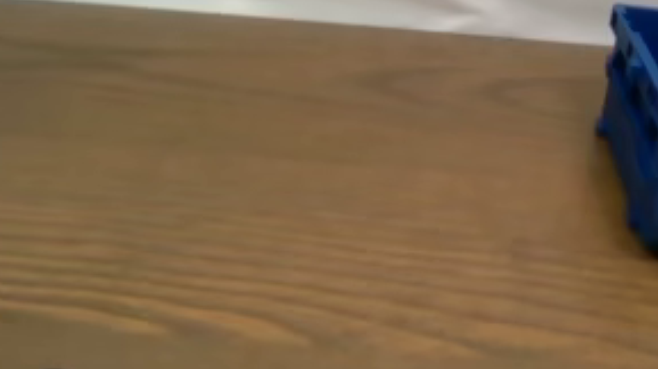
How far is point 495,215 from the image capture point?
40.3 cm

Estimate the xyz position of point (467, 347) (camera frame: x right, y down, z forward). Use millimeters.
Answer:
(62, 72, 326)

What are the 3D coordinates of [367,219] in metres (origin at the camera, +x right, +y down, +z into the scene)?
(0.022, 0.019, 0.400)

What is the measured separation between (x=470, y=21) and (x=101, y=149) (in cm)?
30.9

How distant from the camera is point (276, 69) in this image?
1.795ft

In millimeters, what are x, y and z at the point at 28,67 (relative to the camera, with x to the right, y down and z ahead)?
(-208, -83, 543)

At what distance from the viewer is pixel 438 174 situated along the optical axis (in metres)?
0.43

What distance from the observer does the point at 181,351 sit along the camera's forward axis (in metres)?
0.33

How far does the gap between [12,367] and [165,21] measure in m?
0.35

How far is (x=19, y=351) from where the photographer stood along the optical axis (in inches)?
12.96

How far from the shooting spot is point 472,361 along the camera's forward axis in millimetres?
320

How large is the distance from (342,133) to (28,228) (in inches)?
7.34

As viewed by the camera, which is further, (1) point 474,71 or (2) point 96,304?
(1) point 474,71

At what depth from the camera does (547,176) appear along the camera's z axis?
436 mm

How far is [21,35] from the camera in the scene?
0.59 meters

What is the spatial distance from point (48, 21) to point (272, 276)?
0.35m

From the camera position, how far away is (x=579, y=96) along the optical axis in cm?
51.8

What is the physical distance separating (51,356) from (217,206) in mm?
117

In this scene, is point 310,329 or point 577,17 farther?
point 577,17

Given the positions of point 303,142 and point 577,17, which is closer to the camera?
point 303,142

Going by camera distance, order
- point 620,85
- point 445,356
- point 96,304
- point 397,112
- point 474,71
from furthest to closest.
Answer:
point 474,71, point 397,112, point 620,85, point 96,304, point 445,356

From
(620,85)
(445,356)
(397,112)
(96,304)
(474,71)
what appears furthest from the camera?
(474,71)

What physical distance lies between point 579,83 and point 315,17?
0.736 ft
